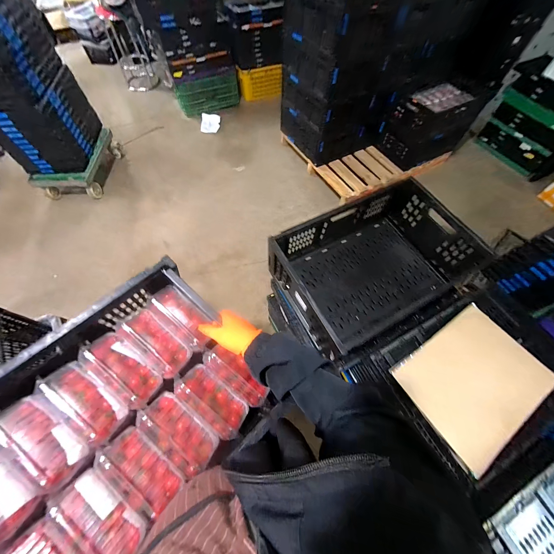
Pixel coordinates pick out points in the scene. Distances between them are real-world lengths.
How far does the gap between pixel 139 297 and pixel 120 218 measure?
1.667 m

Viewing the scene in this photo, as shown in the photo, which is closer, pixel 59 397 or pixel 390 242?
pixel 59 397

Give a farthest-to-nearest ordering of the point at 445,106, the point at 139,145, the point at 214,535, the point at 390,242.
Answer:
the point at 139,145 > the point at 445,106 > the point at 390,242 > the point at 214,535

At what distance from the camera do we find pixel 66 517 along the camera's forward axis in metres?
0.362

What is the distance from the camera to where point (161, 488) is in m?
0.400

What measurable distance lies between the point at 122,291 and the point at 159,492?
0.353 metres

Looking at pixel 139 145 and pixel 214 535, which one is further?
pixel 139 145

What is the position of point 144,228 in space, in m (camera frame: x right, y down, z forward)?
(-1.026, -0.379, 1.812)

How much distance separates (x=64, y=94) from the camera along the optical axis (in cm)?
155.2

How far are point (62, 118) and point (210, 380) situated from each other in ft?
6.644

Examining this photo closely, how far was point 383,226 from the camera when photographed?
1039 millimetres

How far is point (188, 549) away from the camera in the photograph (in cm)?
18.8

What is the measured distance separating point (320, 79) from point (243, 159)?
864mm

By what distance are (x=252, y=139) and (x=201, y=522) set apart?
2548 mm

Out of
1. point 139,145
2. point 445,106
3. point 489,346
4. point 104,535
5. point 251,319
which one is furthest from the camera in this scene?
point 139,145

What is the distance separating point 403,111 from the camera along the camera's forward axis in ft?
6.007

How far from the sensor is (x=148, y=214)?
6.078ft

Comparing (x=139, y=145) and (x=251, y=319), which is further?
(x=139, y=145)

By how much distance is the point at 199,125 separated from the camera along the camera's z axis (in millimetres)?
2310

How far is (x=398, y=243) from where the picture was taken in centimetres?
100.2

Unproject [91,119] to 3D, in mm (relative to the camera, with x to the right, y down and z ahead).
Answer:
(-1410, -1193, 1770)

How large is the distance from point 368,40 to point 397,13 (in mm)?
180

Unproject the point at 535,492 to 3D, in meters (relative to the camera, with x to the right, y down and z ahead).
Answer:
(0.599, 0.498, 0.540)
